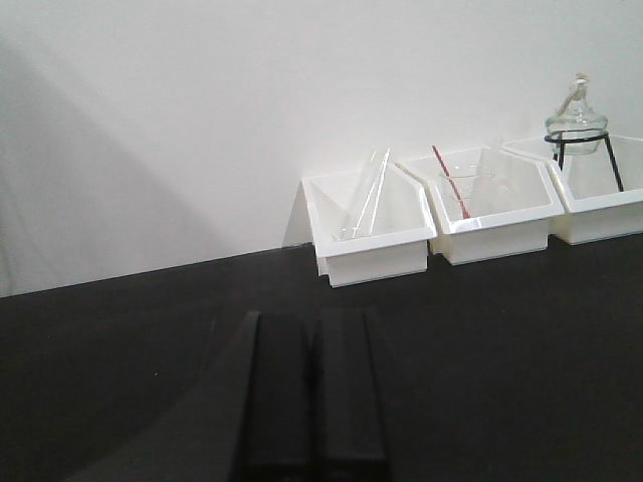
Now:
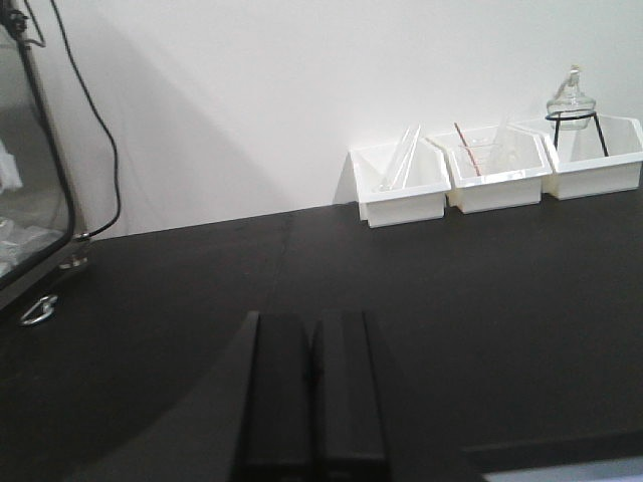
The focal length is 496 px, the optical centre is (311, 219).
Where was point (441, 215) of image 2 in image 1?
[423, 268]
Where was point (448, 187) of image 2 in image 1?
[433, 234]
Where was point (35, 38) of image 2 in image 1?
out of view
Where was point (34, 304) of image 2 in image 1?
out of view
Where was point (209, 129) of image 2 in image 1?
[118, 155]
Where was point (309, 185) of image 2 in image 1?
[253, 224]
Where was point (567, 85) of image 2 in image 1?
[572, 99]
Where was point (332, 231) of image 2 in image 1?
[281, 292]
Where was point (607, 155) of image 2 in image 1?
[623, 187]
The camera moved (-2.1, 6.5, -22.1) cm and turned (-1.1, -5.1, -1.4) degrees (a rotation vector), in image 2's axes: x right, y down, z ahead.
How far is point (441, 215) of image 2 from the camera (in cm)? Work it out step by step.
Match in image 1: (423, 268)
Lens distortion: small
Corrected for the turn = (423, 268) rotated by (1.1, 5.1, 1.4) degrees = (469, 263)
Parallax in y = 263 - 215 = 48 px
Pixels from centre = 263 - 219 = 44 px
Depth = (focal length * move down - pixels from centre * move ahead) / parallax = (496 * 6.5 - 44 * (-22.1)) / 48 = (3224 - (-972.4)) / 48 = 4196.4 / 48 = 87.4 cm
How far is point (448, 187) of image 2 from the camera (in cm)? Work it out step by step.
Match in image 1: (433, 234)
Lens distortion: small
Corrected for the turn = (433, 234) rotated by (1.1, 5.1, 1.4) degrees = (481, 228)
Parallax in y = 228 - 187 = 41 px
Pixels from centre = 228 - 219 = 9 px
Depth = (focal length * move down - pixels from centre * move ahead) / parallax = (496 * 6.5 - 9 * (-22.1)) / 41 = (3224 - (-198.9)) / 41 = 3422.9 / 41 = 83.5 cm
